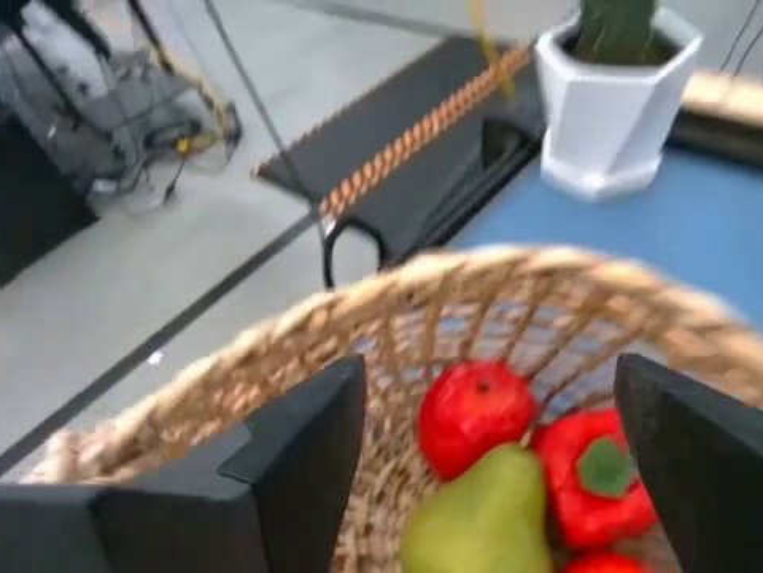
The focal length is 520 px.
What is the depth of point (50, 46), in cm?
247.7
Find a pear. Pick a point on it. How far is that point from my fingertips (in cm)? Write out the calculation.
Where the fingertips would meet: at (490, 381), depth ≈ 11.0 cm
Pear: at (479, 513), depth ≈ 25.3 cm
Forward = object depth − fingertip depth = 25.3 − 11.0 = 14.3 cm
Right of the fingertips ≈ 0.8 cm
Down from the fingertips ≈ 9.0 cm
Total distance = √(forward² + right² + down²) = √(14.3² + 0.8² + 9.0²) = 16.9 cm
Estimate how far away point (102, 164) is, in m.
2.364
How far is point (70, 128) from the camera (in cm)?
245.4
